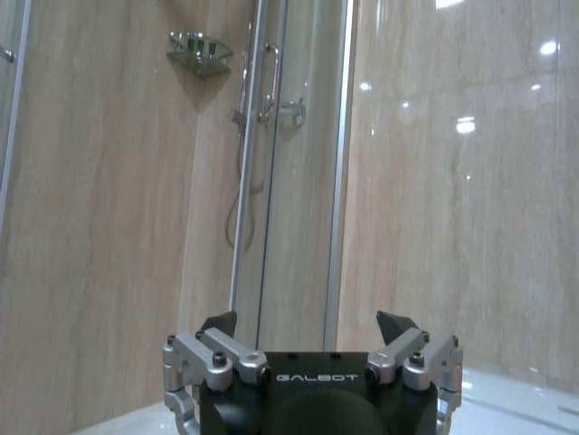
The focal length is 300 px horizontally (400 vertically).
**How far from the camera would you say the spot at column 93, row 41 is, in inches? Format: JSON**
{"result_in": 43.9}

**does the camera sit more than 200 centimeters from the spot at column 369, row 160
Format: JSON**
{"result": false}

